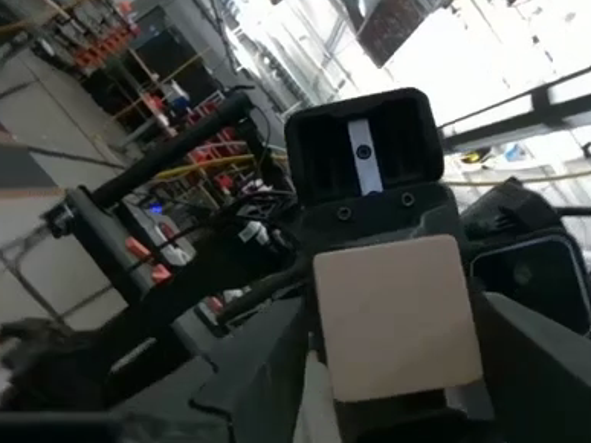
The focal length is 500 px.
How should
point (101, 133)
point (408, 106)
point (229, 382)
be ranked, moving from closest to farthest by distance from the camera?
point (229, 382)
point (408, 106)
point (101, 133)

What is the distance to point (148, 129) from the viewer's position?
5.57 meters

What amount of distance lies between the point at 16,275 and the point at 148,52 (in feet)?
11.07

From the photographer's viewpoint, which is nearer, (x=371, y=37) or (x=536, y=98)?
(x=536, y=98)

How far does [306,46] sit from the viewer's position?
514.0 cm

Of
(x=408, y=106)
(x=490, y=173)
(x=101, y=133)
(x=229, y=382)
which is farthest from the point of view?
(x=101, y=133)

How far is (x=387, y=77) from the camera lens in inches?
172.54

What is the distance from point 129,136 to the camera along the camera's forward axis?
222.19 inches

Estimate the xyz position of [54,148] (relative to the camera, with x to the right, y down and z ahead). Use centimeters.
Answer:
(-201.4, -61.1, 440.1)

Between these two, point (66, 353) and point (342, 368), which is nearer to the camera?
point (342, 368)

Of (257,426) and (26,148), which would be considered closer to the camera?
(257,426)

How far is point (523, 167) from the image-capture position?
364.9cm

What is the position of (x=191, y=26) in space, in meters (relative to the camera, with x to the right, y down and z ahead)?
(-1.051, -2.009, 5.247)

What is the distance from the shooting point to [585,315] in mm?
177

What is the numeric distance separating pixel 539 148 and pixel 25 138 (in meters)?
3.88

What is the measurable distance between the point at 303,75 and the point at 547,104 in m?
3.53

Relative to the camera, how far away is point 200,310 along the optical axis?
118.2 centimetres

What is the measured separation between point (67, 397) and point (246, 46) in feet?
16.48

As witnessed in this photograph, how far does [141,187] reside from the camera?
3.831 feet

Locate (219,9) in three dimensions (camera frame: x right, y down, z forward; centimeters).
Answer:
(-76.2, -216.4, 517.3)

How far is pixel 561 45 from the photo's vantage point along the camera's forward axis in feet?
8.49

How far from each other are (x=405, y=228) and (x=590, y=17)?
2.85m

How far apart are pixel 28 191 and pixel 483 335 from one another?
150.82 inches
